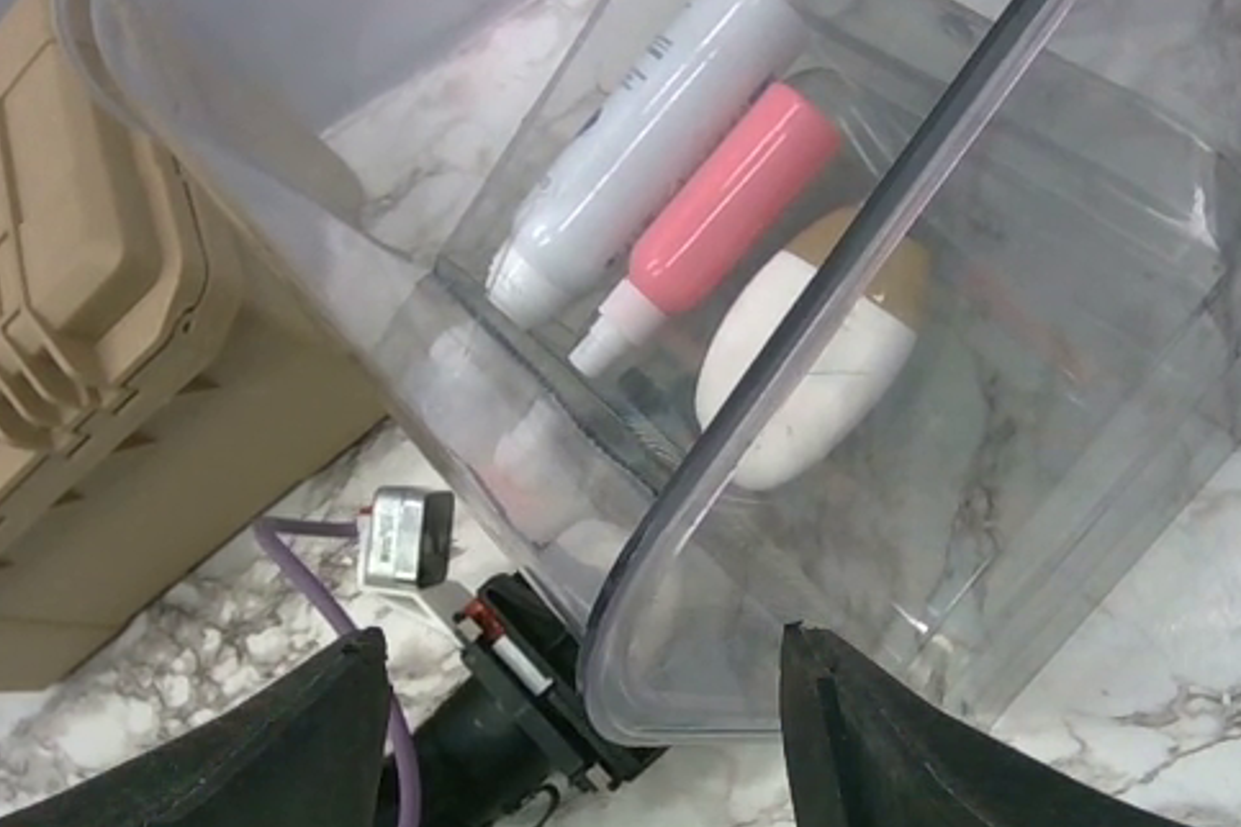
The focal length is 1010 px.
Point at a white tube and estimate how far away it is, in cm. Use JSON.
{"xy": [702, 73], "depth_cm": 35.8}
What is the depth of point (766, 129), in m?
0.352
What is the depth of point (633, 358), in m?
0.372
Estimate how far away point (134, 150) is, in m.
0.471
